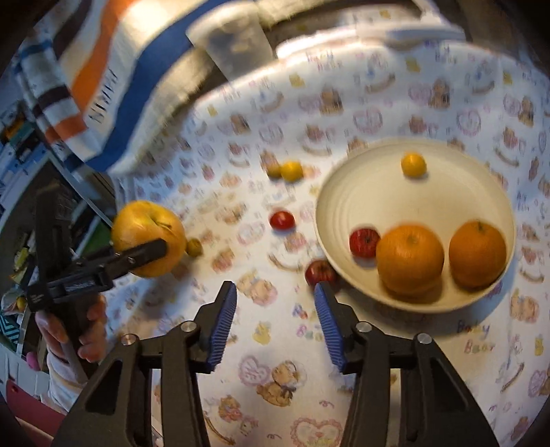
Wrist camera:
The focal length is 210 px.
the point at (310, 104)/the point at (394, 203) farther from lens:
The point at (310, 104).
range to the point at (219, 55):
0.199 m.
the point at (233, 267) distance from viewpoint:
0.220 m.
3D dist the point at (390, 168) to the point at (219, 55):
0.259 m.
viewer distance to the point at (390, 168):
0.203 m.
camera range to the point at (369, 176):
0.210 m.
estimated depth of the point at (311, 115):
0.225 m.
